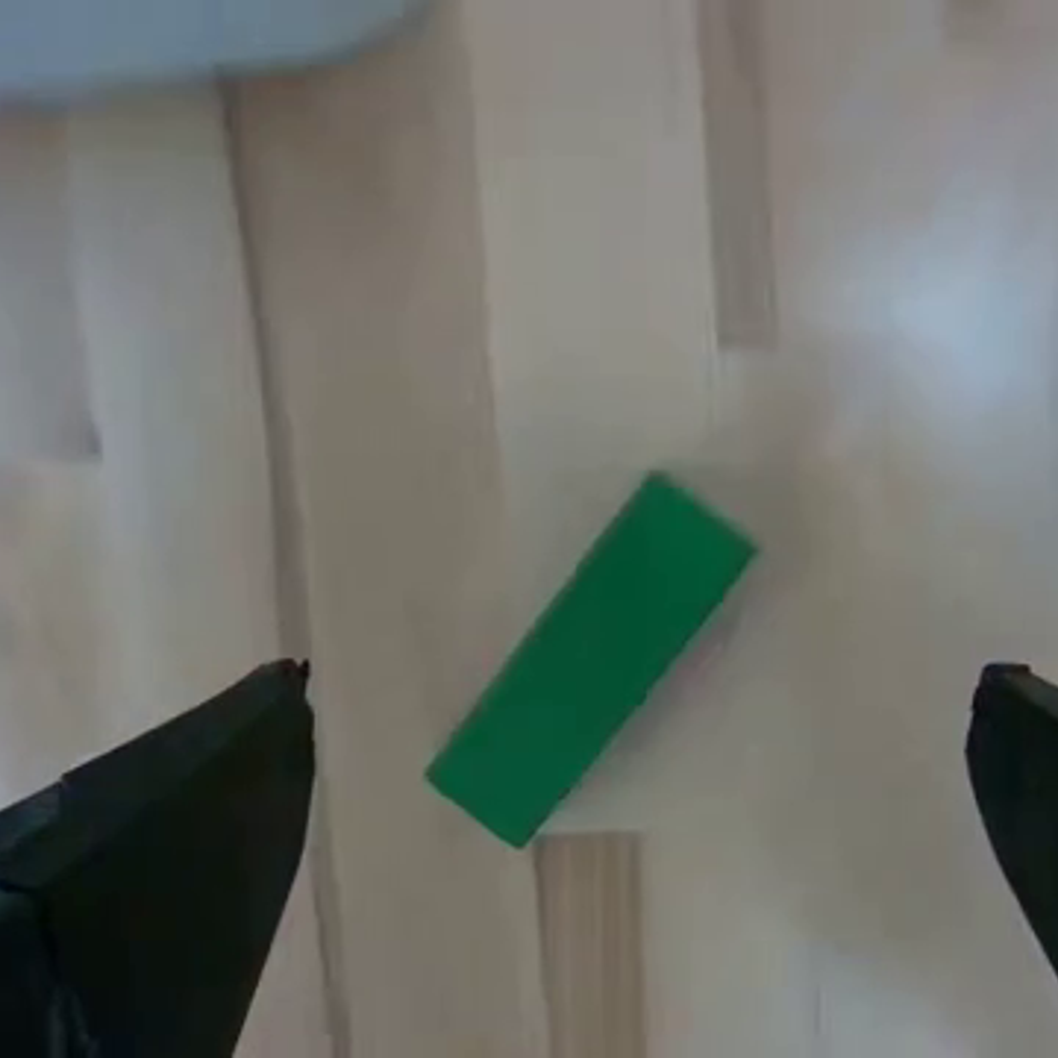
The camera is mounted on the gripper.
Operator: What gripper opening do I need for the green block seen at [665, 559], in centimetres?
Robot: 2.5 centimetres
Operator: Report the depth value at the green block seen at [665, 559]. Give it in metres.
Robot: 0.174 metres
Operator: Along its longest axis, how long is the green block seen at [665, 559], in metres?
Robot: 0.074 metres
